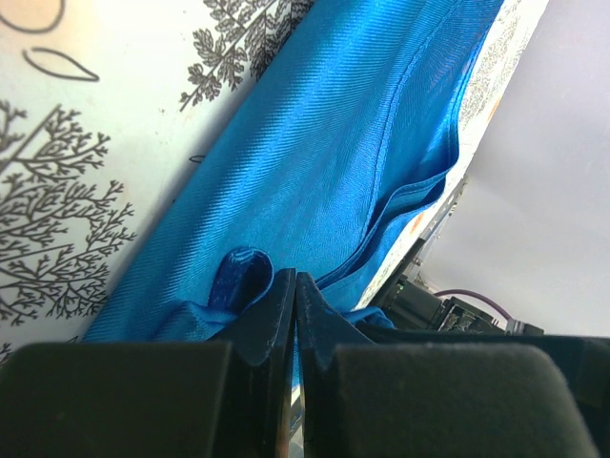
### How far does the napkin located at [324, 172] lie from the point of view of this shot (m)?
It's roughly 0.134 m from the lens.

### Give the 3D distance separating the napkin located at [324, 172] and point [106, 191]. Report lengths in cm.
Estimated: 8.3 cm.

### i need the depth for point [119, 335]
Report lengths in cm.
About 8.2 cm.

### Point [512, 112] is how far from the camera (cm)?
Maybe 53.7 cm.

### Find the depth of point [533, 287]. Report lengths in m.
About 0.682 m.

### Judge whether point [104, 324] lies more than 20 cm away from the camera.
no

